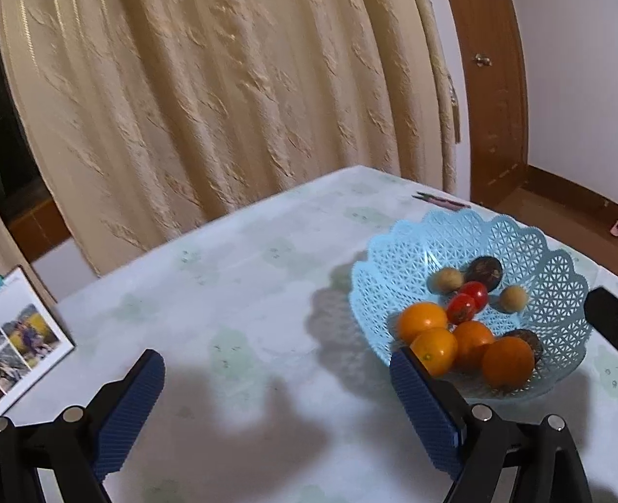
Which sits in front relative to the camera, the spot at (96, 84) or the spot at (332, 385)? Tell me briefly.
The spot at (332, 385), I think.
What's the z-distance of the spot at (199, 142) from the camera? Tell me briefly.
About 55.5 cm.
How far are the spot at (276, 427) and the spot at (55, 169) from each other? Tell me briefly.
About 61.3 cm, straight-line.
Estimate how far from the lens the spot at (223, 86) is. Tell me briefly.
I'd estimate 60.4 cm.
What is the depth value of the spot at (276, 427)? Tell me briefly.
19.8 cm, roughly.
